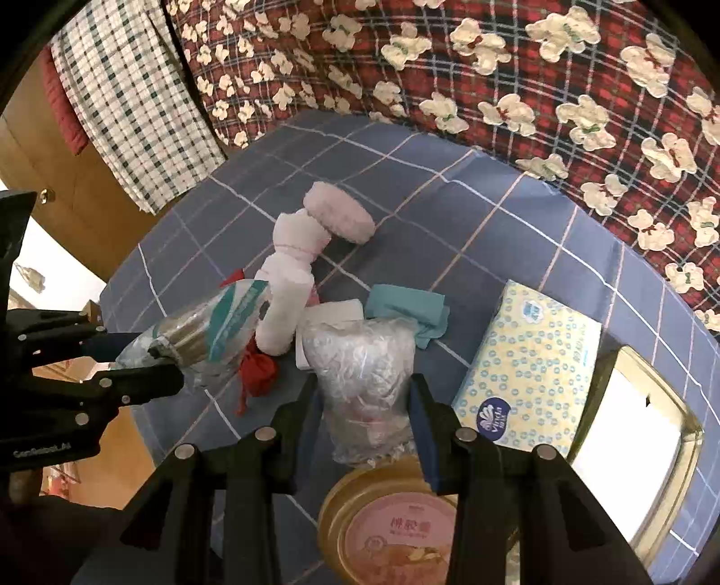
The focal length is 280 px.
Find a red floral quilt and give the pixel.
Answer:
(495,68)

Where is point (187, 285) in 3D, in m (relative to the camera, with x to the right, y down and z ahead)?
(-0.221, -0.030, 0.297)

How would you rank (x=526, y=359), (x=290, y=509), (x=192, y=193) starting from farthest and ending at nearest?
(x=192, y=193) > (x=290, y=509) > (x=526, y=359)

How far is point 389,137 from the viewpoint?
1.225ft

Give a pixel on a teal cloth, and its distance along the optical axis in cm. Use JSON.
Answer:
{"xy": [410, 311], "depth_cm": 22.8}

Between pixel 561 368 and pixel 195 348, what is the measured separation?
215mm

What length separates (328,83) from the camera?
38.6cm

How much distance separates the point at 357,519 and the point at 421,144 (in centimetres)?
44.4

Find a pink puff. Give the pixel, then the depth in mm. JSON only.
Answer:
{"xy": [340, 212], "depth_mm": 236}

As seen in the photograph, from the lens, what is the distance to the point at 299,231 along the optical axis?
0.233 meters

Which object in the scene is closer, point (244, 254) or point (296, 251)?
point (296, 251)

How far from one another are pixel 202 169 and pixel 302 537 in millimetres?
1072

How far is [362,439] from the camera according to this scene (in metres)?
0.114

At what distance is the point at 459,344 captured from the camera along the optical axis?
226mm

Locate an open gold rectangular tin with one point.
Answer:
(639, 446)

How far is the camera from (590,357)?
0.488ft

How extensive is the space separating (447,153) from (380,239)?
0.189 metres

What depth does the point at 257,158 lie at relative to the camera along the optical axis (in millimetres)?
402

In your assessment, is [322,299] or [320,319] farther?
[322,299]

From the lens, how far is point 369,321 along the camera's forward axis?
0.393 feet

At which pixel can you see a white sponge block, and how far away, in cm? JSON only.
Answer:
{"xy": [335, 308], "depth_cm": 22.3}

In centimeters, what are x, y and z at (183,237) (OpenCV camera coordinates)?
(-26.8, -10.7, 34.1)

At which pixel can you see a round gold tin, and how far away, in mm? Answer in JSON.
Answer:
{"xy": [392, 522], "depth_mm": 130}
